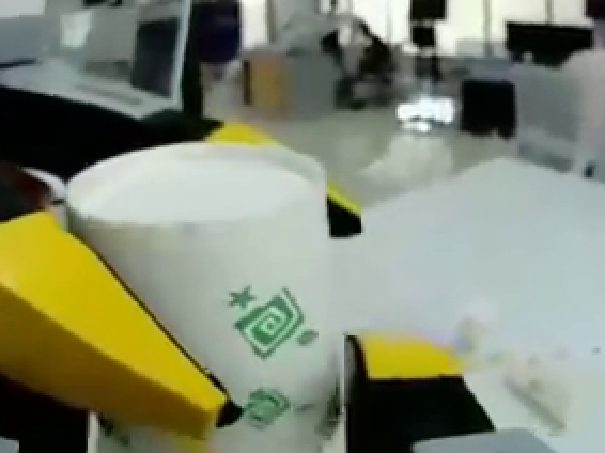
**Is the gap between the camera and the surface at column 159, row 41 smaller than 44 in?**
yes

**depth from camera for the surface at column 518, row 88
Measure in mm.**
2045

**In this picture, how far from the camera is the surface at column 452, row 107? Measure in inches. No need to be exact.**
194

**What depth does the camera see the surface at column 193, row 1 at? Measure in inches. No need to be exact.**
20

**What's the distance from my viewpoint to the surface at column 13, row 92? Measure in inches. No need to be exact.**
5

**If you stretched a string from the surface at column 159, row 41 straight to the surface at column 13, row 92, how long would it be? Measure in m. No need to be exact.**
0.54

